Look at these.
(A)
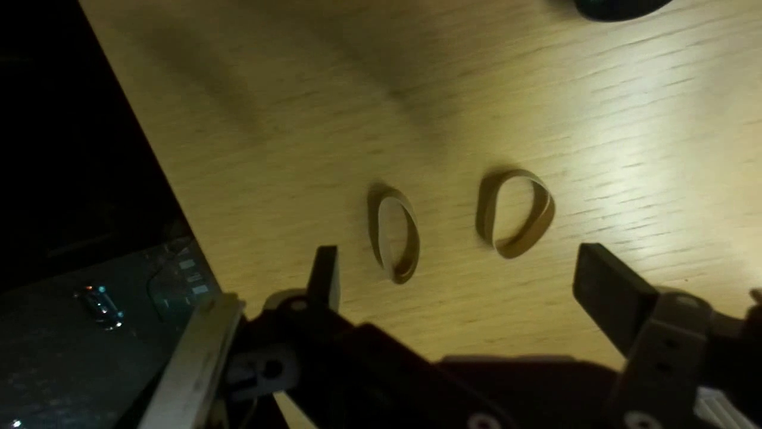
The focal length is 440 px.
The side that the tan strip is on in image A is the right.
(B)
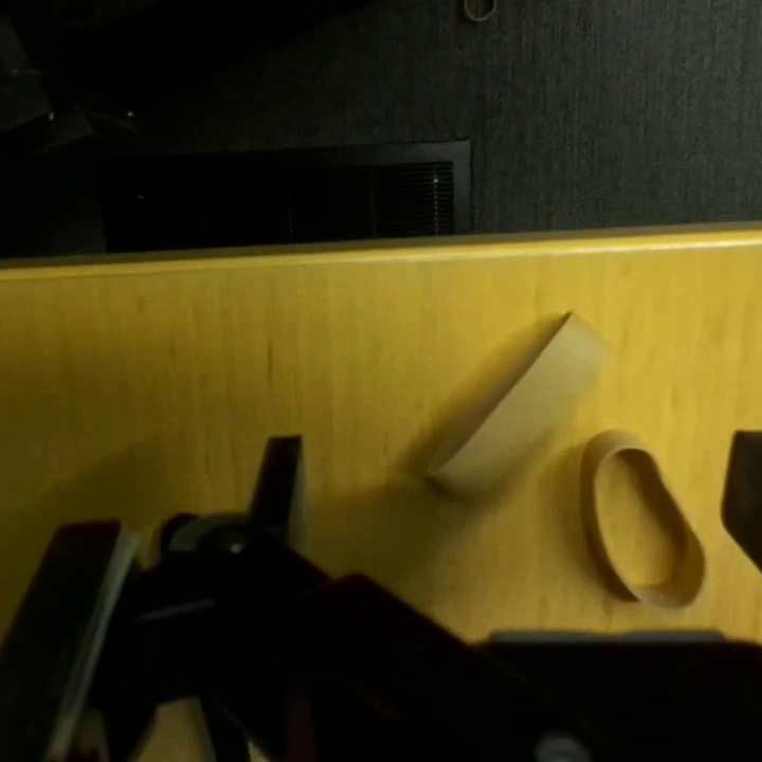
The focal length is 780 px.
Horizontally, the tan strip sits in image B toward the right.
